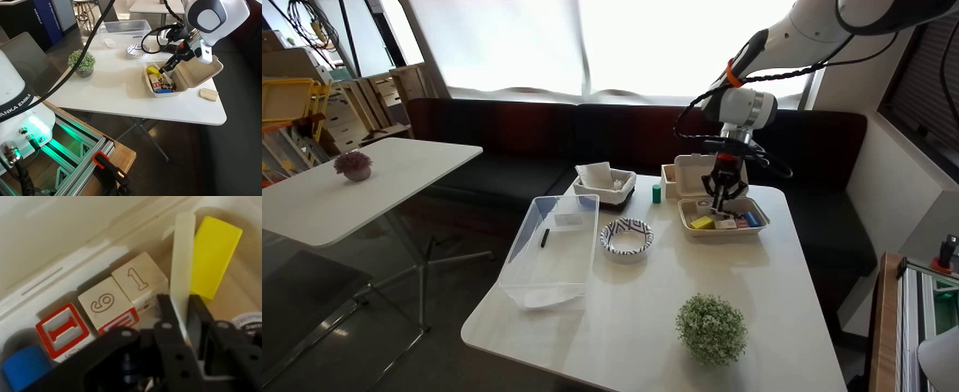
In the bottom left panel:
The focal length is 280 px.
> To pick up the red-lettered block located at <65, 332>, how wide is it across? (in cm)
3.0
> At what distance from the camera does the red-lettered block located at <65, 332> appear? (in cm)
18.8
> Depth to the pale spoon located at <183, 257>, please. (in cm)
16.1
